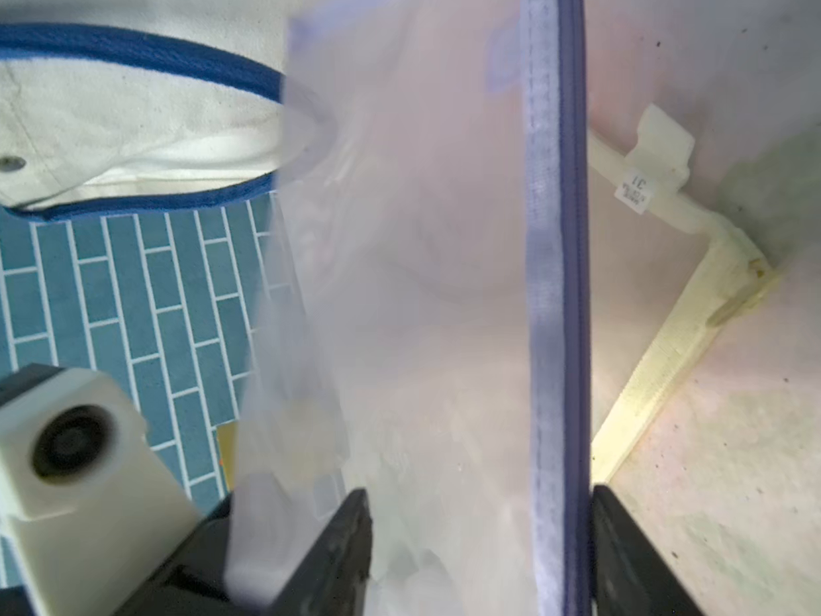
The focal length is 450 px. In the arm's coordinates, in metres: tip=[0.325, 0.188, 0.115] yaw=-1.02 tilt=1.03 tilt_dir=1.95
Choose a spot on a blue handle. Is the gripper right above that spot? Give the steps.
Blue handle: at (101, 50)
Spot straight below the gripper: (737, 363)
Error right in the picture ≈ -0.172 m
Error up in the picture ≈ 0.093 m
Picture right, in the arm's axes = (cos(yaw), sin(yaw)) = (cos(-1.02), sin(-1.02)) = (0.523, -0.852)
Picture up, in the arm's axes = (-sin(yaw), cos(yaw)) = (0.852, 0.523)
Move = error right · picture right + error up · picture up = -0.172 · (0.523, -0.852) + 0.093 · (0.852, 0.523) = (-0.011, 0.195) m
Goal = tip + move = (0.325, 0.188) + (-0.011, 0.195) = (0.314, 0.383) m
Length of the move = √((-0.011)² + 0.195²) = 0.195 m
Lined up (within 0.02 m)? 0.195 ≥ 0.02, so no
